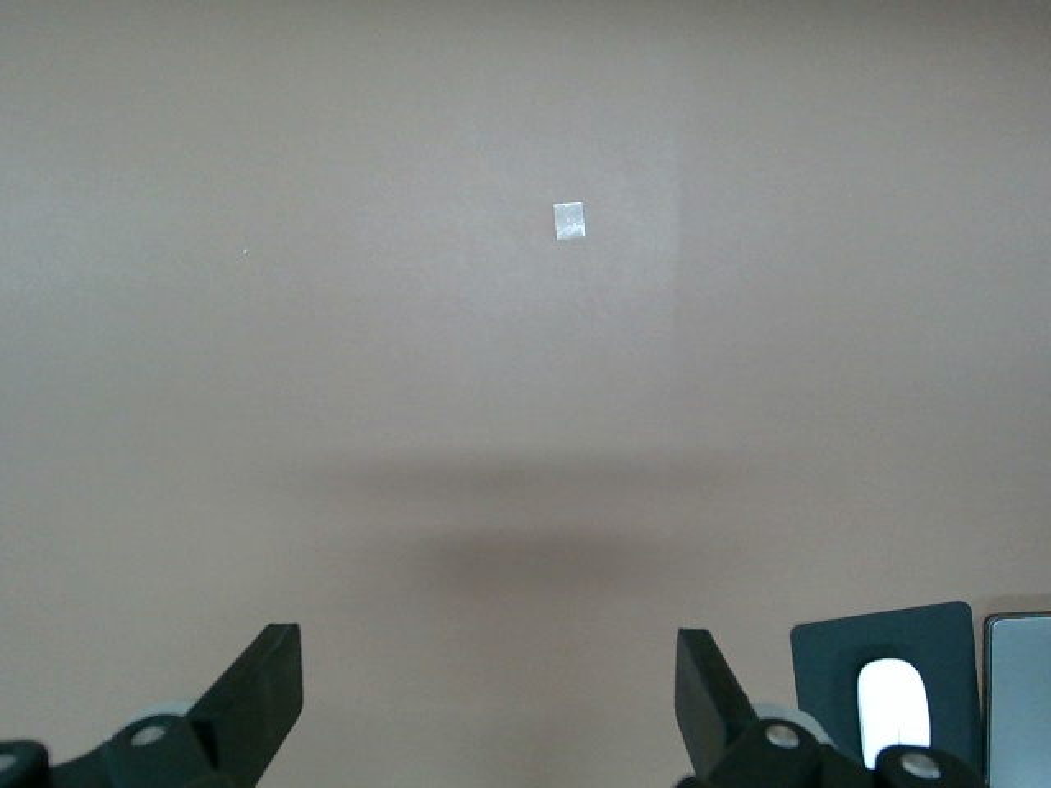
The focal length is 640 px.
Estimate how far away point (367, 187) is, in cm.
53.8
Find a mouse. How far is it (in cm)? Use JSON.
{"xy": [889, 710], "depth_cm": 56.4}
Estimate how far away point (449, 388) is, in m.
0.556
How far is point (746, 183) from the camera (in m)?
0.530
